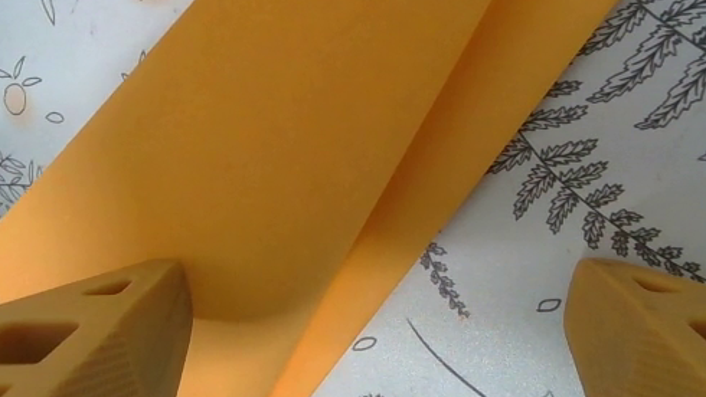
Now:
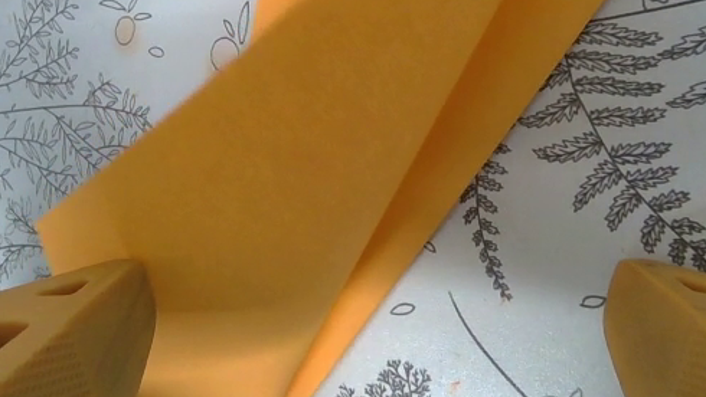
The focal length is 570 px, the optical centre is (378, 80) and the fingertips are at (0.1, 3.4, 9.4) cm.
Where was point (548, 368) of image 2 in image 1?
[516, 377]
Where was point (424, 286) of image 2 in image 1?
[381, 318]
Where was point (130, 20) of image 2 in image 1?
[19, 87]
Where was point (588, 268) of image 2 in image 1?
[540, 272]
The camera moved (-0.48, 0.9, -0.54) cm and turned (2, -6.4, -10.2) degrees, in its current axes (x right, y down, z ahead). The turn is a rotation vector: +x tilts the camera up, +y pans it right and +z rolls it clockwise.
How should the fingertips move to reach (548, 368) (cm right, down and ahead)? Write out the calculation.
In image 1: (516, 377)
Lens distortion: small
With the camera's turn undone = (516, 377) rotated by (-2, 6.4, 10.2) degrees = (528, 439)
Parallax in y = 439 - 368 = 71 px
Pixels from centre = 439 - 80 = 359 px
Depth = (focal length · move down - pixels from centre · move ahead) / parallax = (570 · 0.9 - 359 · (-0.54)) / 71 = (513 - (-193.86)) / 71 = 706.86 / 71 = 10.0 cm
Right of the camera = (x - centre x) · depth / focal length = (548 - 378) · 10.0 / 570 = 3.0 cm
Down from the camera = (y - centre y) · depth / focal length = (368 - 80) · 10.0 / 570 = 5.1 cm
Offset = (right, down, depth) - fingertips = (3.0, 5.1, 10.0) - (0.1, 3.4, 9.4) = (2.9, 1.7, 0.6) cm
Between the fingers? no
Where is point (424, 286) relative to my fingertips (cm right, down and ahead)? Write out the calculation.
In image 1: (381, 318)
Lens distortion: small
With the camera's turn undone = (381, 318) rotated by (-2, 6.4, 10.2) degrees = (400, 345)
Parallax in y = 345 - 286 = 59 px
Pixels from centre = 345 - 80 = 265 px
Depth = (focal length · move down - pixels from centre · move ahead) / parallax = (570 · 0.9 - 265 · (-0.54)) / 59 = (513 - (-143.1)) / 59 = 656.1 / 59 = 11.1 cm
Right of the camera = (x - centre x) · depth / focal length = (424 - 378) · 11.1 / 570 = 0.9 cm
Down from the camera = (y - centre y) · depth / focal length = (286 - 80) · 11.1 / 570 = 4.0 cm
Offset = (right, down, depth) - fingertips = (0.9, 4.0, 11.1) - (0.1, 3.4, 9.4) = (0.8, 0.6, 1.7) cm
Between the fingers? maybe
